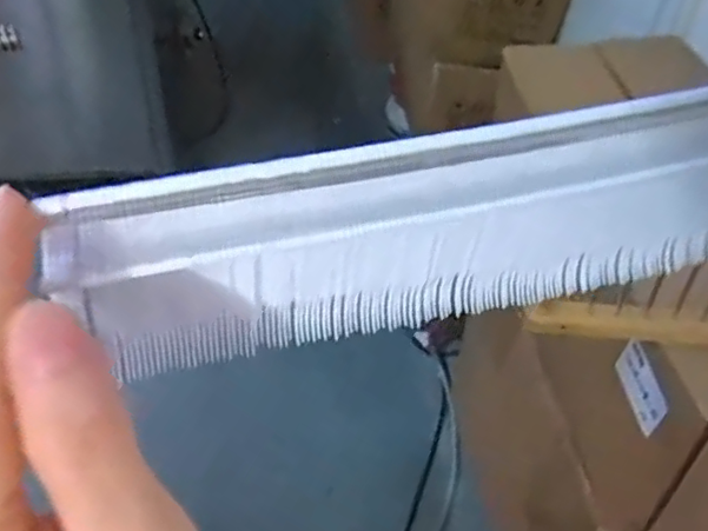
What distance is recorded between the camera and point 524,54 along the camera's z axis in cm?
108.5

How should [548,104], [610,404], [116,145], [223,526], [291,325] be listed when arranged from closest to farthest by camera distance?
1. [291,325]
2. [610,404]
3. [548,104]
4. [223,526]
5. [116,145]

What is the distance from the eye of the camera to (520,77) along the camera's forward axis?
1.126 metres

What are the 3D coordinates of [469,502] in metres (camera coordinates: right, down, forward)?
(0.245, 0.500, 1.486)

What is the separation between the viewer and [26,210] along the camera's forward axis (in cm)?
15.8

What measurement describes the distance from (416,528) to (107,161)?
148.6 centimetres

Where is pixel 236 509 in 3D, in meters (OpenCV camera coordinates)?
(-0.220, 0.456, 1.323)

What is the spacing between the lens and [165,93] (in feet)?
6.703

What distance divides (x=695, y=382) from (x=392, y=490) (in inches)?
35.20

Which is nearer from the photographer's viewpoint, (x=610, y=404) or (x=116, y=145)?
(x=610, y=404)

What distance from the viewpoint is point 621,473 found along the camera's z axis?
88.6 centimetres

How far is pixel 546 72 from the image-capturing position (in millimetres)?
1119

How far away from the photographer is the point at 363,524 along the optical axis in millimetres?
1406

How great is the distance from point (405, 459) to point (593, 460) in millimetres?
590

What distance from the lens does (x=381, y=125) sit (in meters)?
2.329

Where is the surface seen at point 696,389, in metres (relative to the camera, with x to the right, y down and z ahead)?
(0.318, 0.115, 0.646)

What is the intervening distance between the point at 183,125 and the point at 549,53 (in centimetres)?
131.4

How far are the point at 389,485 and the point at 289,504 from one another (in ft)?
0.688

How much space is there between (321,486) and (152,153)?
124.8 centimetres

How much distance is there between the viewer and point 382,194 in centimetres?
19.0

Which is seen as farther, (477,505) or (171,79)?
(171,79)

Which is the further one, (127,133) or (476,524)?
(127,133)

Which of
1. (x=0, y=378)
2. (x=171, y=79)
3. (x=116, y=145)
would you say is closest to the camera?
(x=0, y=378)
